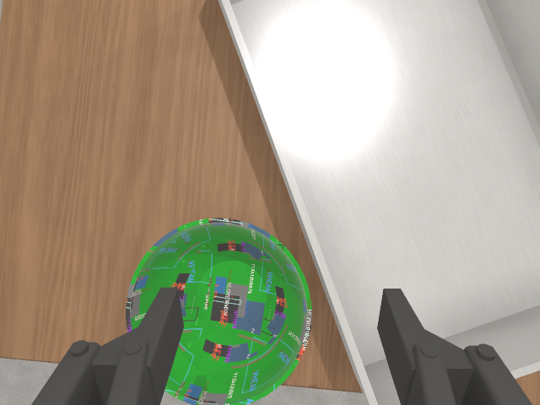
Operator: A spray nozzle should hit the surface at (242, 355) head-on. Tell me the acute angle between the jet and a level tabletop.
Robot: Approx. 38°.
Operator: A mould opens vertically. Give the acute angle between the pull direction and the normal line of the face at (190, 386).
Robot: Approx. 79°.
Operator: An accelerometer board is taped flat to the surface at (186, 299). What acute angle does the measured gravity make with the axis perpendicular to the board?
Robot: Approx. 45°.
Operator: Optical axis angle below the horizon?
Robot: Approx. 85°.
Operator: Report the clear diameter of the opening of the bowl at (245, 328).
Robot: Approx. 5 inches.
